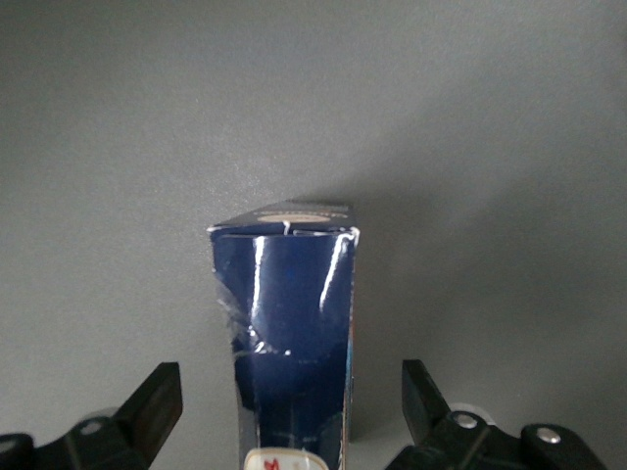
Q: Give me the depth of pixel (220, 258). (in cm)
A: 11.2 centimeters
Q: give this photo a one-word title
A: box
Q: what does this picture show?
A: a shiny dark blue box on a plain grey surface, with black gripper fingers on either side at the bottom.
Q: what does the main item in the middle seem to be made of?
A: it looks like cardboard with a shiny clear plastic wrap.
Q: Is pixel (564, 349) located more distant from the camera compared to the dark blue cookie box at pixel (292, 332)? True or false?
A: True
